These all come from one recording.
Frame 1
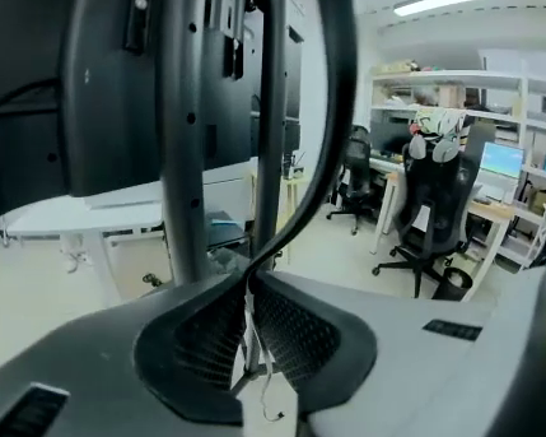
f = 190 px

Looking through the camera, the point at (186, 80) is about 14 centimeters away.
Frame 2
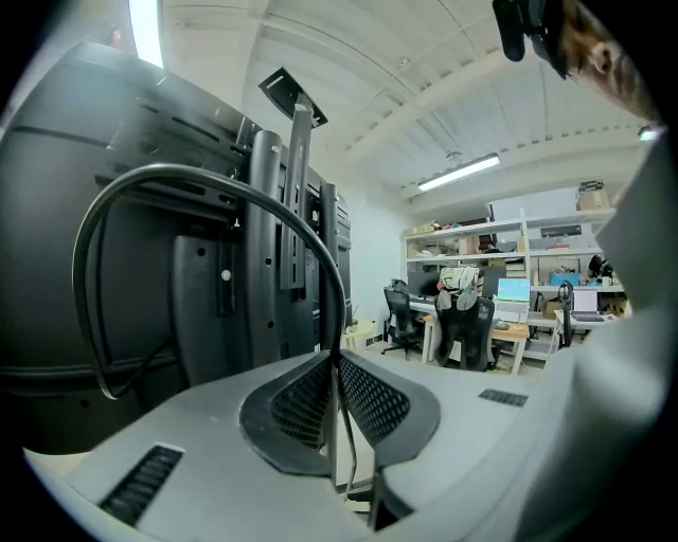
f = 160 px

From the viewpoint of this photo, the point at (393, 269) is 292 centimeters away.
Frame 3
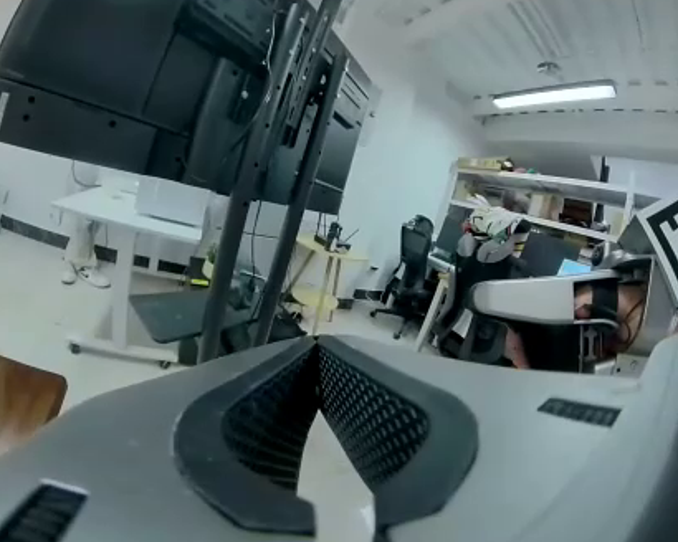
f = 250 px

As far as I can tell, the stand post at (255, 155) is 48 centimeters from the camera.
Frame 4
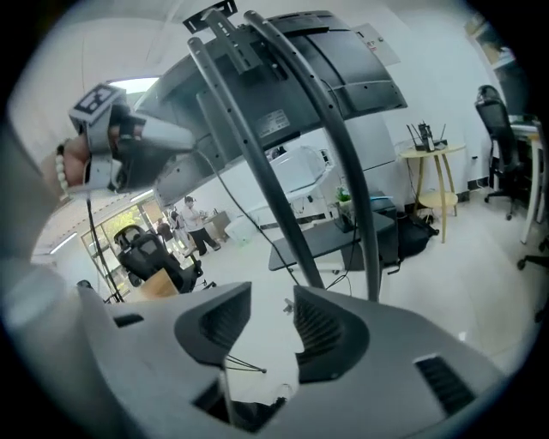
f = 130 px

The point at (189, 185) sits 41 centimeters from the camera.
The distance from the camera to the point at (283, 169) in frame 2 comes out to 32 centimeters.
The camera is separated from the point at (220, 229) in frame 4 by 330 centimeters.
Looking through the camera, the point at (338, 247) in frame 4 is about 39 centimeters away.
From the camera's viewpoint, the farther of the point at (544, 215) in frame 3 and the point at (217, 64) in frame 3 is the point at (544, 215) in frame 3.
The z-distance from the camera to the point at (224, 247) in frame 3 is 54 centimeters.
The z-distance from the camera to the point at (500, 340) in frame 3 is 136 centimeters.
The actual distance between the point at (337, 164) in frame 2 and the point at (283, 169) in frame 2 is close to 226 centimeters.
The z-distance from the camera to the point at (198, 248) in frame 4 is 311 centimeters.
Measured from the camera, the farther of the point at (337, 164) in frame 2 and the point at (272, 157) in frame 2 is the point at (337, 164) in frame 2.
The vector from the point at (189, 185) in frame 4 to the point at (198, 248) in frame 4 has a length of 331 centimeters.
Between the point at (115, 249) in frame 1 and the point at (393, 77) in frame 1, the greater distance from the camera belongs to the point at (393, 77) in frame 1.
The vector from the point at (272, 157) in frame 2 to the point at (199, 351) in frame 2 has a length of 34 centimeters.
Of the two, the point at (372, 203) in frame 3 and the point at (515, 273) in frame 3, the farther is the point at (372, 203) in frame 3.
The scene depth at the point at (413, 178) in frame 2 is 274 centimeters.
